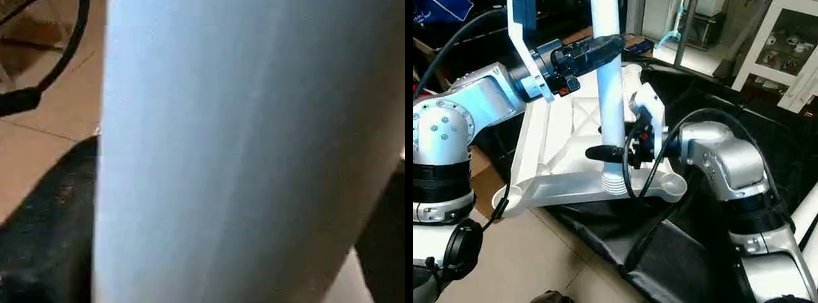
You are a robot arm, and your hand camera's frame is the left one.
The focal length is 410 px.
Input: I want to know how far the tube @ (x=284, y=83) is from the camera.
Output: 4.3 cm
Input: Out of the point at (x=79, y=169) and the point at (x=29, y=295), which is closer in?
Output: the point at (x=29, y=295)
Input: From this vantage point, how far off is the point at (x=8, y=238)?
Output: 6.7 cm
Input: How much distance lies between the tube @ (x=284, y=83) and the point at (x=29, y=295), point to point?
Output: 4.9 cm
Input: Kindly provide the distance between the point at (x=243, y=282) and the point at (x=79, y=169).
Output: 4.1 cm
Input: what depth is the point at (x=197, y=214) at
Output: 5.4 cm
